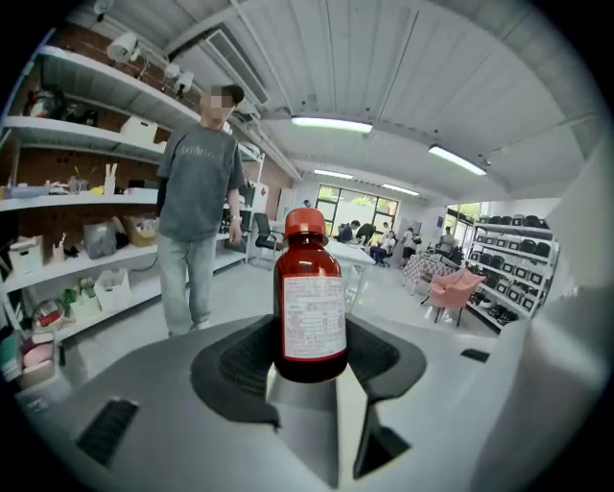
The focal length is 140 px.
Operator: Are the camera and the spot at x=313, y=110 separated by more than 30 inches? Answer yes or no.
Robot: Yes
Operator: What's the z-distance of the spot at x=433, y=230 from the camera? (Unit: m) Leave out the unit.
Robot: 4.623
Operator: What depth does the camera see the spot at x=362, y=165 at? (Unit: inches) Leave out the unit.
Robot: 137.3
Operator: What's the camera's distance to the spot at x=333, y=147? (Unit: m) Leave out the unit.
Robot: 3.013
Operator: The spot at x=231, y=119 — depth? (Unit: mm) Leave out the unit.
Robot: 1785
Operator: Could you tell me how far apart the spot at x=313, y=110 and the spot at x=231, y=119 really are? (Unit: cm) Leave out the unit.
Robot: 134.8
